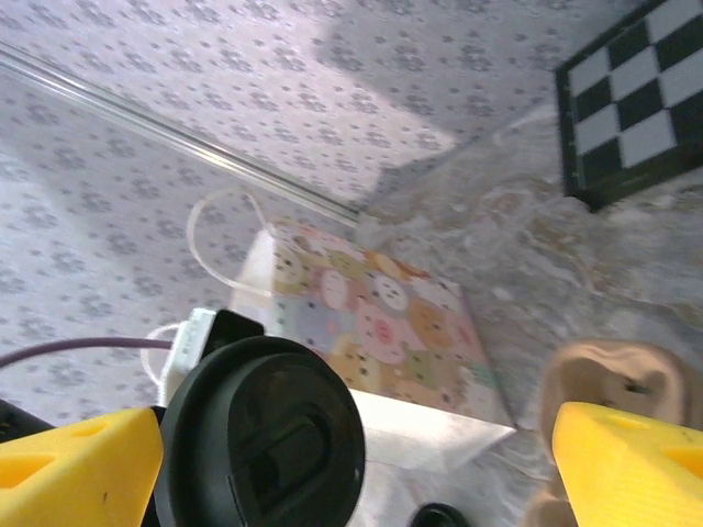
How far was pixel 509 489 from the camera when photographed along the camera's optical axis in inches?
16.19

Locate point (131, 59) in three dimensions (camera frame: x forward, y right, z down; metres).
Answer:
(0.688, -0.359, -0.331)

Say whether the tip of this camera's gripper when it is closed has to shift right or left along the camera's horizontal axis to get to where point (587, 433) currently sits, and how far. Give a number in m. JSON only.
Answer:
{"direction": "right", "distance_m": 0.044}

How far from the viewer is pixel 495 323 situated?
1.639 feet

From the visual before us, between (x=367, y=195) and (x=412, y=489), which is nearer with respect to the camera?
(x=412, y=489)

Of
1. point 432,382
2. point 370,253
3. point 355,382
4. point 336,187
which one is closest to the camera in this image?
point 355,382

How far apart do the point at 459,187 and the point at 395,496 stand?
44.5 cm

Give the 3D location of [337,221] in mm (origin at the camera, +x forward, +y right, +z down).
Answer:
(997, -35, -99)

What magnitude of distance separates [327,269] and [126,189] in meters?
0.560

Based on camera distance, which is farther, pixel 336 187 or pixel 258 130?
pixel 336 187

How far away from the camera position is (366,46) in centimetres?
57.3

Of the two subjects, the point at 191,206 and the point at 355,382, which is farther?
the point at 191,206

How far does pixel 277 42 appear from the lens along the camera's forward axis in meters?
0.597

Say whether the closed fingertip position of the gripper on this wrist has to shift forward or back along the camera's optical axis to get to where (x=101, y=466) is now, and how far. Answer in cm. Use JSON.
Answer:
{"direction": "back", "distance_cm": 2.0}

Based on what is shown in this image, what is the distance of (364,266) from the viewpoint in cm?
46.6

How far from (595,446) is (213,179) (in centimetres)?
88.6

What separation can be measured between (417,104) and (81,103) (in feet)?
2.004

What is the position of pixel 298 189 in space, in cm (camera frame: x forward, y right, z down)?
(94.4, -12.0, -16.4)

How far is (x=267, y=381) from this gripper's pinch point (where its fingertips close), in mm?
70

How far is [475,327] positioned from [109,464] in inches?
19.27

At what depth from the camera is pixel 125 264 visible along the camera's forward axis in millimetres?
762

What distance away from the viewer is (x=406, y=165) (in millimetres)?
802

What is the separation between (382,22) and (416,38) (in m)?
0.048

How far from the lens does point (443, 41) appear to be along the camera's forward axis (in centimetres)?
53.9

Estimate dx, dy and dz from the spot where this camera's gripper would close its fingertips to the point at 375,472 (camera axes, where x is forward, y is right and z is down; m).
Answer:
(0.505, 0.030, 0.257)

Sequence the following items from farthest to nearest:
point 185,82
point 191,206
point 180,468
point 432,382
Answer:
1. point 191,206
2. point 185,82
3. point 432,382
4. point 180,468

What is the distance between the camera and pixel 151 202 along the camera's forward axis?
31.71 inches
